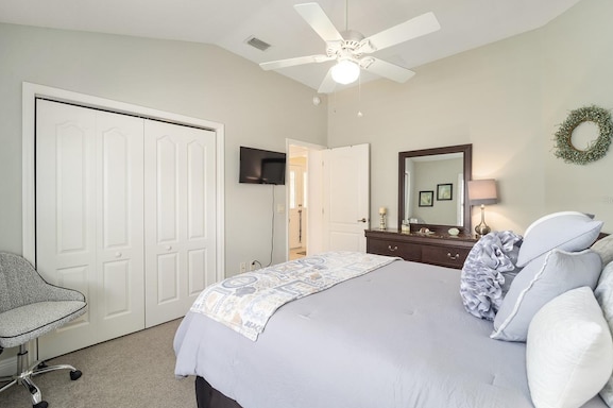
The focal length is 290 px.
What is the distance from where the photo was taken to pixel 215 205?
338cm

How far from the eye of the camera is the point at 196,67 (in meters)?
3.15

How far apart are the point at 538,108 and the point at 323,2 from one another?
2460 mm

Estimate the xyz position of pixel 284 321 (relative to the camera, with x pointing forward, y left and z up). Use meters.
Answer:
(1.33, 0.10, -0.54)

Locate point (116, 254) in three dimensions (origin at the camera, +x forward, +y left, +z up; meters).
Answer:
(2.67, 1.79, -0.47)

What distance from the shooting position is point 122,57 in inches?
104

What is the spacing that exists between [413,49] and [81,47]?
11.0 ft

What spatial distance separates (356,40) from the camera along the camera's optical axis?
6.56 ft

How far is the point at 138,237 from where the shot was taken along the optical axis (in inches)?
110

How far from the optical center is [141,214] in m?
2.81

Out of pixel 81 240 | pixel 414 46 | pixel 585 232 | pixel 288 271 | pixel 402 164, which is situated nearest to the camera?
pixel 585 232

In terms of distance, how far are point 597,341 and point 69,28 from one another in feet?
11.8

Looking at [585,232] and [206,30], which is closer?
[585,232]

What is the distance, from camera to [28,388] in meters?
1.81

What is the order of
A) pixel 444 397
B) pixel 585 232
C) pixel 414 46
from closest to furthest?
1. pixel 444 397
2. pixel 585 232
3. pixel 414 46

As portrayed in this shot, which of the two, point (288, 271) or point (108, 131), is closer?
point (288, 271)

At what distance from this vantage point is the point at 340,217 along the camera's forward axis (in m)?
4.49

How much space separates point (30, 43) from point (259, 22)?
1.88 meters

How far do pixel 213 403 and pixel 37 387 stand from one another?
1.30 m

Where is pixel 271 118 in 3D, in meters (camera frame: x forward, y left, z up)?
(3.96, 0.49, 1.20)

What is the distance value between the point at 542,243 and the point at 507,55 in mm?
2962

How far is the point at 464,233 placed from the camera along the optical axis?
3439 mm

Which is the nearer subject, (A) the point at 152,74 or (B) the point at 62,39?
(B) the point at 62,39
